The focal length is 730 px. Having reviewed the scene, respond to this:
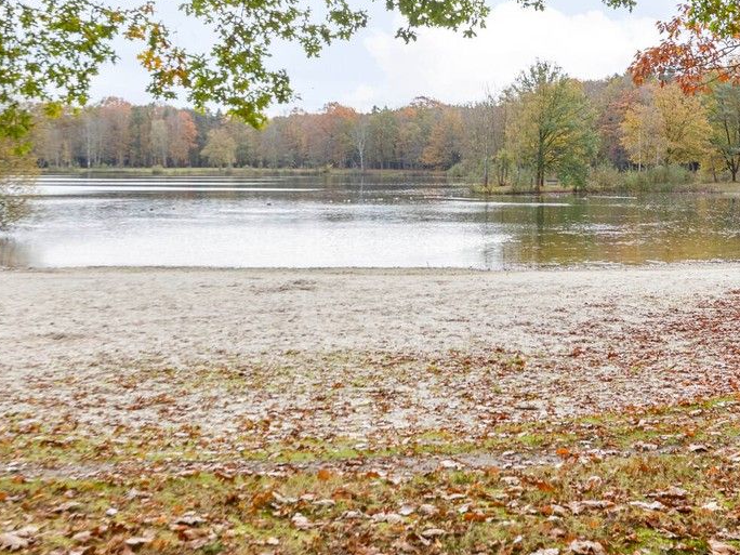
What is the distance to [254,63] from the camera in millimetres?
7224

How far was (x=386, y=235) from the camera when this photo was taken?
102ft

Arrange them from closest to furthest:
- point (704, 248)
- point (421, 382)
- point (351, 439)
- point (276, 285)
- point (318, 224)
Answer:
point (351, 439), point (421, 382), point (276, 285), point (704, 248), point (318, 224)

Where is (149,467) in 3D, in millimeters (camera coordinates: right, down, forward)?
(-1647, 1399, 5939)

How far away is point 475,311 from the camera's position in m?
13.7

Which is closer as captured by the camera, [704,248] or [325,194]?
[704,248]

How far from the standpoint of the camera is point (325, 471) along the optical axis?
5751 millimetres

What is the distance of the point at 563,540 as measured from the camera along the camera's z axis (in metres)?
4.27

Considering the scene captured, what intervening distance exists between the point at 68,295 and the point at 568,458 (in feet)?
40.4

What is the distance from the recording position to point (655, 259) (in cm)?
2253

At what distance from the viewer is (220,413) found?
25.7 ft

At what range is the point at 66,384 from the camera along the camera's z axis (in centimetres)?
906

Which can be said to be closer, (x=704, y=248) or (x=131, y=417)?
(x=131, y=417)

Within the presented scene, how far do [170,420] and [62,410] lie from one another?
122 cm

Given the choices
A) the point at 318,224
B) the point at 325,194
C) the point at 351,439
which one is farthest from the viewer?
the point at 325,194

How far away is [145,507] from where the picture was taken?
4.86 meters

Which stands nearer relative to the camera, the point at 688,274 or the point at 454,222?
the point at 688,274

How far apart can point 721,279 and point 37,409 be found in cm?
1503

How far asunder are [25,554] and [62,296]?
1216 centimetres

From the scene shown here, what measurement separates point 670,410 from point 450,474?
2842 millimetres

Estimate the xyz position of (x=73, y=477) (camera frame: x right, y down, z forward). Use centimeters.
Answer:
(-211, 139, 567)

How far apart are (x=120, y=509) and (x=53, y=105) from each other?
3.55 m

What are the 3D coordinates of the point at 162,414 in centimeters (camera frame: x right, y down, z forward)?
(-206, 133, 781)
